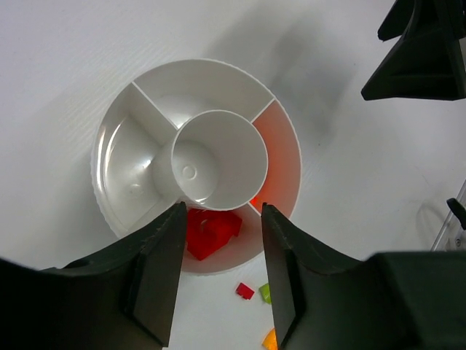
**Question:** How far left/right must the TCP travel to sit in line with the central cup at [212, 165], in mm?
**Answer:** left: 13

**Question:** Along the approach direction, how far must the gripper still advance to reach the central cup at [212, 165], in mm? Leave out the unit.
**Answer:** 94

